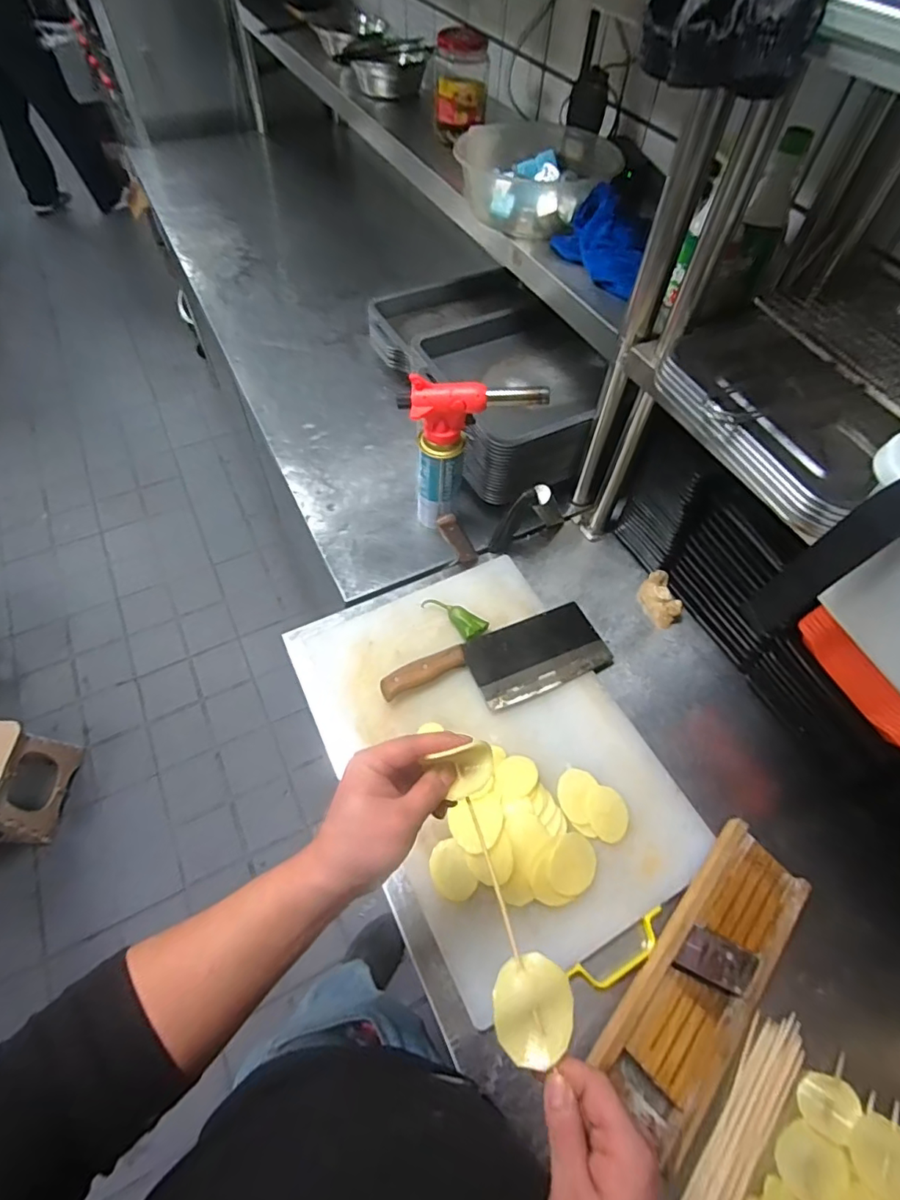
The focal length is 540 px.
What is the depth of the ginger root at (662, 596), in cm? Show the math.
Endpoints: (647, 576), (673, 625)
Physical span ≈ 8.2 cm
Span in pixels = √((673 − 647)² + (625 − 576)²) = 55 px
Depth = focal length × physical span / span in pixels = 540 × 8.2 / 55 = 80.5 cm
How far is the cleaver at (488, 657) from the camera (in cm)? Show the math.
Endpoints: (387, 702), (589, 621)
Physical span ≈ 28.7 cm
Span in pixels = √((589 − 387)² + (702 − 621)²) = 218 px
Depth = focal length × physical span / span in pixels = 540 × 28.7 / 218 = 71.1 cm
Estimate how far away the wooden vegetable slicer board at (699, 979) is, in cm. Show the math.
Endpoints: (738, 820), (676, 1181)
Physical span ≈ 36.7 cm
Span in pixels = √((738 − 676)² + (1181 − 820)²) = 366 px
Depth = focal length × physical span / span in pixels = 540 × 36.7 / 366 = 54.1 cm
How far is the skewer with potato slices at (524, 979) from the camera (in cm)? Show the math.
Endpoints: (465, 744), (549, 1071)
Physical span ≈ 23.3 cm
Span in pixels = √((549 − 465)² + (1071 − 744)²) = 338 px
Depth = focal length × physical span / span in pixels = 540 × 23.3 / 338 = 37.2 cm
